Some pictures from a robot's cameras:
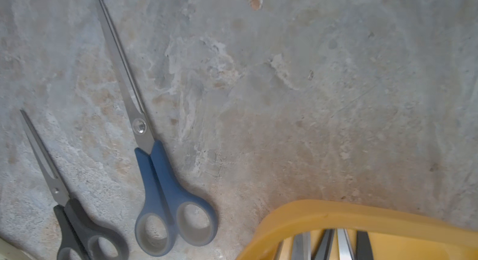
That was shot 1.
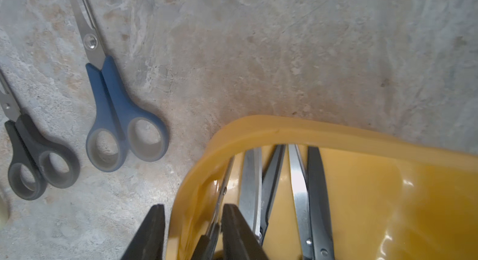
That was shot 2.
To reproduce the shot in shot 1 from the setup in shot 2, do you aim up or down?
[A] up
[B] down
[A] up
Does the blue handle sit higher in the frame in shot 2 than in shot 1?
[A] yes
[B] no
[A] yes
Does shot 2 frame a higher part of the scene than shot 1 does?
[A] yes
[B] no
[B] no
